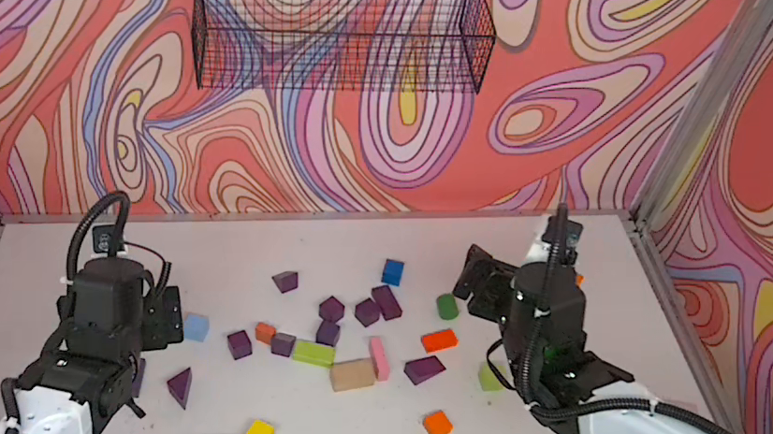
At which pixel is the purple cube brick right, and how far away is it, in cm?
(388, 305), 109.6 cm
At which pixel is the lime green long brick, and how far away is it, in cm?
(322, 355), 103.9 cm
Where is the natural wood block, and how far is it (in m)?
(348, 375), 1.017 m
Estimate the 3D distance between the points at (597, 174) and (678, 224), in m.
0.157
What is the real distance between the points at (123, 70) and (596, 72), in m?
0.722
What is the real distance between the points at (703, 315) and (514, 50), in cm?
52.6
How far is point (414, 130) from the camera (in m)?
1.140
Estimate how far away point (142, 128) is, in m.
1.125
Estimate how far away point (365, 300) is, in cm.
108.2
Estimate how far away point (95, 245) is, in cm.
73.5
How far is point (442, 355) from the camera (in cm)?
104.1
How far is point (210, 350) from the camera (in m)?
1.068
